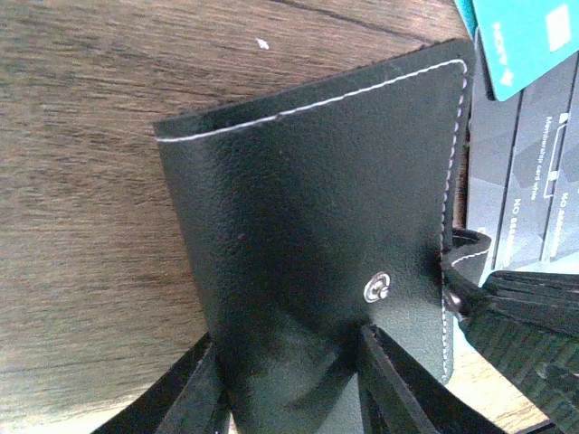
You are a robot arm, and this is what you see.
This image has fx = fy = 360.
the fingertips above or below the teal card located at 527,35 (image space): below
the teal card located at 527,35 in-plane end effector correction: 0.067 m right and 0.077 m up
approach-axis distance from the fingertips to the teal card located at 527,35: 0.043 m
